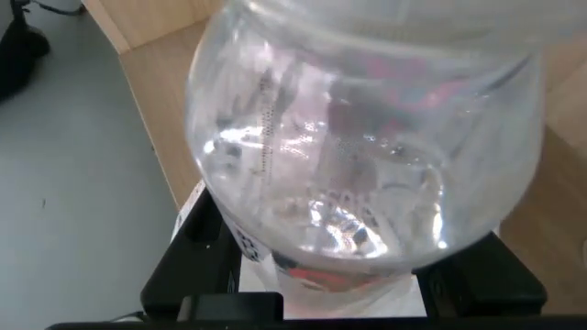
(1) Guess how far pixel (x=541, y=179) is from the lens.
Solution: 34.7 cm.
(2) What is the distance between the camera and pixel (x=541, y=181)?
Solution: 34.6 cm.
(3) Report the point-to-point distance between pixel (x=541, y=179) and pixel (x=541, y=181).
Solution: 0.4 cm.
